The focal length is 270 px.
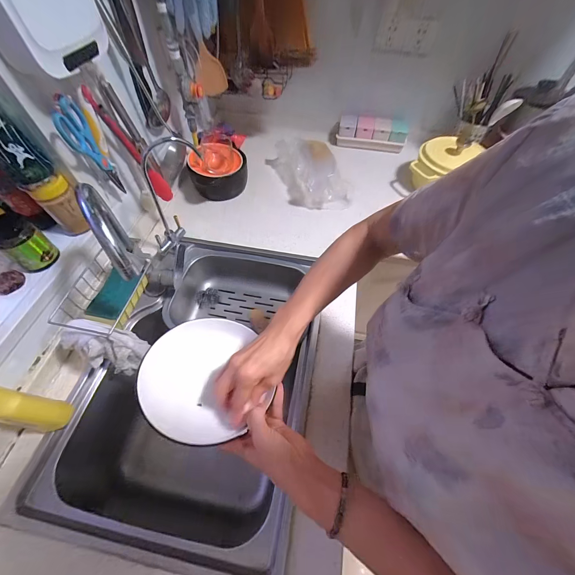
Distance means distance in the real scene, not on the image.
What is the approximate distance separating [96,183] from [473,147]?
3.216 ft

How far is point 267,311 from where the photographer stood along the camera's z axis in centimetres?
73.6

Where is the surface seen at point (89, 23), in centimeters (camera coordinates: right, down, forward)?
(-37.0, -49.2, 50.1)

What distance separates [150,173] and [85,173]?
0.418ft

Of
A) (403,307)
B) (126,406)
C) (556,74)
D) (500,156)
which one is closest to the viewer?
(500,156)

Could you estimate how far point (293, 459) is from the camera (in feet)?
1.018

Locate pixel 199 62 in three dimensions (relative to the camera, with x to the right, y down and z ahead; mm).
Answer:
(-250, -637, 760)

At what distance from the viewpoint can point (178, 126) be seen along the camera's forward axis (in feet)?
2.552

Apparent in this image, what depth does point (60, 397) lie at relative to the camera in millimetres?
519

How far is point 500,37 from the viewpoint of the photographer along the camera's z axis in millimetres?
960

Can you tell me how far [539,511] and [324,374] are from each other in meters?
0.400

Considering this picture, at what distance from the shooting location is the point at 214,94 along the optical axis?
2.959 feet

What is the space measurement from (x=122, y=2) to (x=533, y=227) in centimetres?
82.6

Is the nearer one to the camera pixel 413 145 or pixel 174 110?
pixel 174 110

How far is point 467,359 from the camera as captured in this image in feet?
0.681

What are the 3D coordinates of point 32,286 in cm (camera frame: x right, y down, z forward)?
(-49.0, -0.1, 51.4)

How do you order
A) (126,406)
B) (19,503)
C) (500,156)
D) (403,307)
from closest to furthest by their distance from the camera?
(500,156) < (403,307) < (19,503) < (126,406)

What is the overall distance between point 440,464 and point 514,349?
104 millimetres

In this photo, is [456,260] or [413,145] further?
[413,145]

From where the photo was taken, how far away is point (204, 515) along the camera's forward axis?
0.548 meters

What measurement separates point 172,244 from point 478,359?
676mm

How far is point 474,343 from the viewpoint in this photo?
0.205 metres

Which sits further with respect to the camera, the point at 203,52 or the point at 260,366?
the point at 203,52
